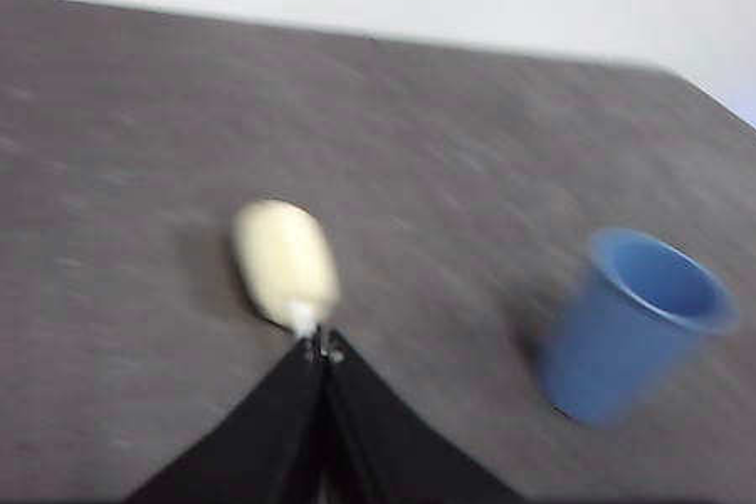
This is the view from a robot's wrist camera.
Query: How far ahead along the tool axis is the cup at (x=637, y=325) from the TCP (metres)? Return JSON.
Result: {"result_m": 0.258}
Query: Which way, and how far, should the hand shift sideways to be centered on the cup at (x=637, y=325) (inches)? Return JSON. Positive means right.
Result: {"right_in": 6.9}
